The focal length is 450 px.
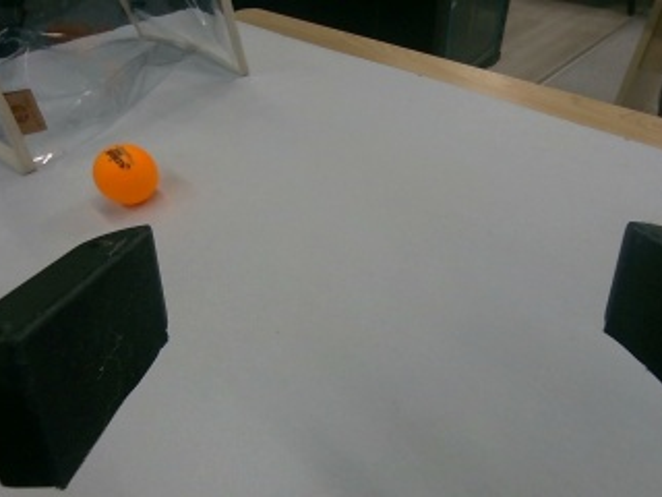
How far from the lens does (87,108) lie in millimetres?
425

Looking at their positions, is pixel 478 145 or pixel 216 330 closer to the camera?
pixel 216 330

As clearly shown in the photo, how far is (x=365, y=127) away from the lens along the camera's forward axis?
379 millimetres

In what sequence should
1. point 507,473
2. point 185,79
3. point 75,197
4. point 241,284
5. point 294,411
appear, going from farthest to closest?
point 185,79 → point 75,197 → point 241,284 → point 294,411 → point 507,473

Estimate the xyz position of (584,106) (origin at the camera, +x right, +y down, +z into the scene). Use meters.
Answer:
(0.249, -0.139, 0.427)

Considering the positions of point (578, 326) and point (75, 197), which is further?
point (75, 197)

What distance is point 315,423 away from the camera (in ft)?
0.64

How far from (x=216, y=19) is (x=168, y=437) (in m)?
0.45

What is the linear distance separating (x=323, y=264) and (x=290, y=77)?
0.27 m

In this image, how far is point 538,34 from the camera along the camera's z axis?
2485mm

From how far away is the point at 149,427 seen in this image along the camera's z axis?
0.20 meters

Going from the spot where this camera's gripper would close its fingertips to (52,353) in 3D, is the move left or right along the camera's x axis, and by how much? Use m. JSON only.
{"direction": "left", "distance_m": 0.051}

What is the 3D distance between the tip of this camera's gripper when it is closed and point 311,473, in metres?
0.11

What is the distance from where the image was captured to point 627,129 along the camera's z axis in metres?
0.39

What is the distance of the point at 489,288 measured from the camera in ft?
0.80

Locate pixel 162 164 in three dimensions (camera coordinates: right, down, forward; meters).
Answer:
(-0.130, -0.065, 0.354)

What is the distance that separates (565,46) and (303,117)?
250.8 cm

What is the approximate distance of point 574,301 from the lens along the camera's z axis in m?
0.24

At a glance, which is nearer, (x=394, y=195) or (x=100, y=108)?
(x=394, y=195)

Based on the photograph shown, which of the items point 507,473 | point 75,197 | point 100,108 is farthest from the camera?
point 100,108

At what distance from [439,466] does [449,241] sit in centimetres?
13.6

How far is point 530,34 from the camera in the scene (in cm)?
249.2

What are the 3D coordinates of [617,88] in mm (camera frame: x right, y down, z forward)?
(1289, -722, 1948)

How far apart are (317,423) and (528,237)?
172mm

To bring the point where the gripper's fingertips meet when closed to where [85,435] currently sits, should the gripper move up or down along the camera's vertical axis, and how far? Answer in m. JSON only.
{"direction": "down", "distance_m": 0.019}

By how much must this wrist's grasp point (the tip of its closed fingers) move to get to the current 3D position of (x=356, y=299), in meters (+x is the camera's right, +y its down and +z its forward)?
(0.000, 0.019, 0.132)

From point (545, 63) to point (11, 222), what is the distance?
2441mm
